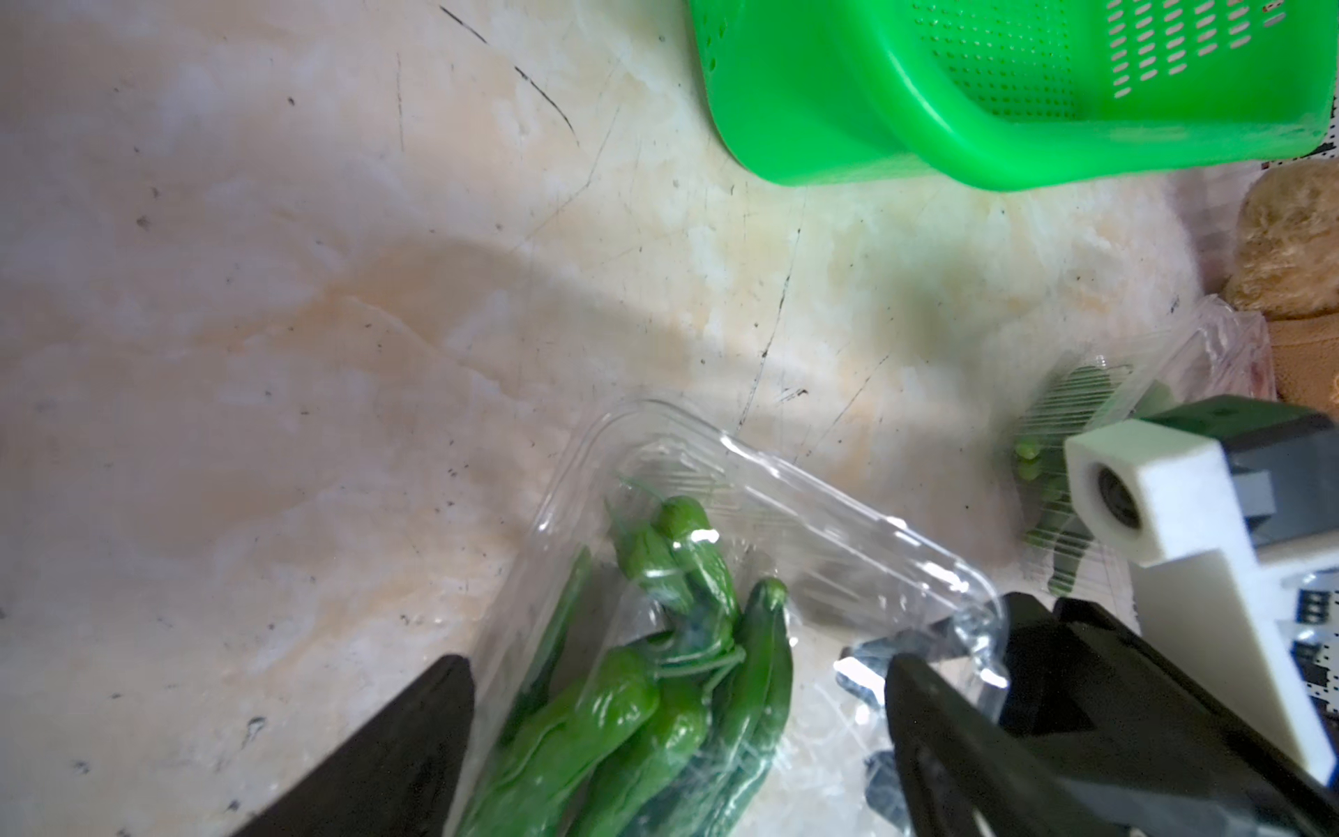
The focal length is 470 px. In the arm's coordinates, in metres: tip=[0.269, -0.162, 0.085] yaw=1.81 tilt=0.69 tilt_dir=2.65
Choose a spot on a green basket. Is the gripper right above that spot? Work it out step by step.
Green basket: at (1015, 94)
Going straight down, the gripper lands at: (573, 578)
Error right in the image ≈ 0.259 m
Error up in the image ≈ 0.229 m
Image right, in the arm's axes = (cos(yaw), sin(yaw)) = (cos(1.81), sin(1.81)) = (-0.237, 0.972)
Image up, in the arm's axes = (-sin(yaw), cos(yaw)) = (-0.972, -0.237)
Move = error right × image right + error up × image up = 0.259 × (-0.237, 0.972) + 0.229 × (-0.972, -0.237) = (-0.284, 0.197) m
Goal = tip + move = (0.269, -0.162) + (-0.284, 0.197) = (-0.015, 0.035) m
Length of the move = √((-0.284)² + 0.197²) = 0.346 m
Lined up (within 0.02 m)? 0.346 ≥ 0.02, so no
